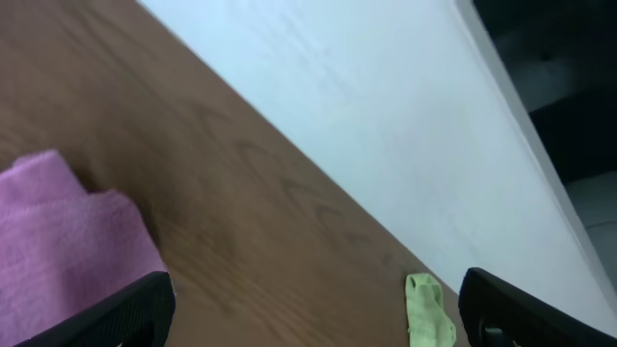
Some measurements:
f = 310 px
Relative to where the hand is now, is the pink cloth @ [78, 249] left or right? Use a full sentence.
With respect to the fingers, the pink cloth @ [78, 249] is located on the left.
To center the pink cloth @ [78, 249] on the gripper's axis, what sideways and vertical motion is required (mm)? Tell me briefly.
Move the gripper 163 mm left and 72 mm down.
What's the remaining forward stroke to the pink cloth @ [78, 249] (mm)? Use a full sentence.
Along the tool axis, the pink cloth @ [78, 249] sits beyond the tool tip by 102 mm.
